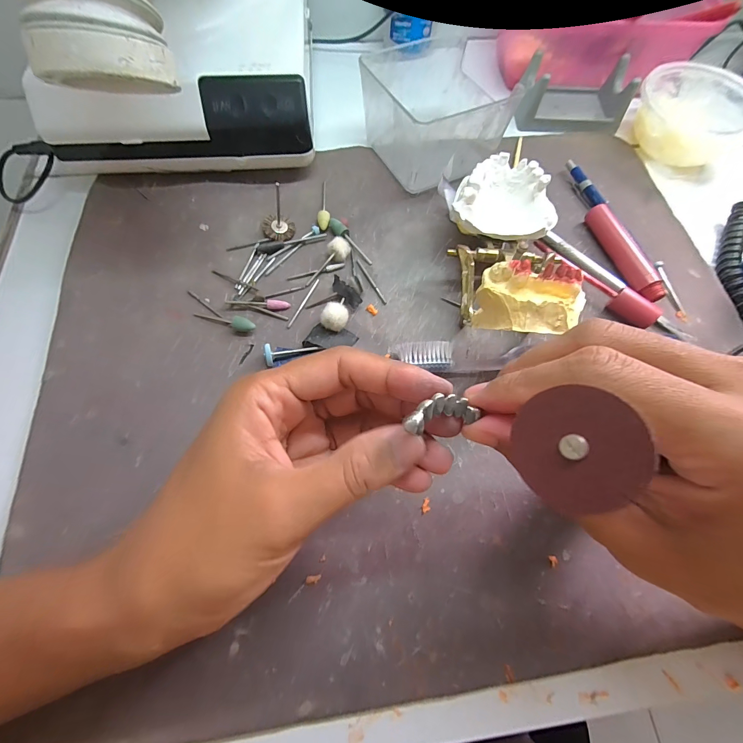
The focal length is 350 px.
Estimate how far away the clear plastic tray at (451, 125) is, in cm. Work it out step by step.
Edge pixels: (362, 94), (523, 94)
Real size parallel to the image plane ≈ 13.3 cm
Size in the image = 523 − 362 = 161 px
Distance from the camera = focal length × real size ÷ size in the image = 350 × 13.3 ÷ 161 = 28.9 cm
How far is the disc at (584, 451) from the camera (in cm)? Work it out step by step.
Edge pixels: (509, 456), (658, 456)
Real size parallel to the image plane ≈ 3.1 cm
Size in the image = 658 − 509 = 149 px
Distance from the camera = focal length × real size ÷ size in the image = 350 × 3.1 ÷ 149 = 7.3 cm
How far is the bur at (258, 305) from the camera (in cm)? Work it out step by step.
Edge pixels: (227, 305), (290, 305)
Real size parallel to the image plane ≈ 4.5 cm
Size in the image = 290 − 227 = 63 px
Distance from the camera = focal length × real size ÷ size in the image = 350 × 4.5 ÷ 63 = 25.0 cm
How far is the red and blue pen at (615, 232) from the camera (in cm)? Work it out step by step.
Edge pixels: (565, 165), (661, 299)
Real size parallel to the image plane ≈ 13.2 cm
Size in the image = √((661 − 565)² + (299 − 165)²) = 165 px
Distance from the camera = focal length × real size ÷ size in the image = 350 × 13.2 ÷ 165 = 28.0 cm
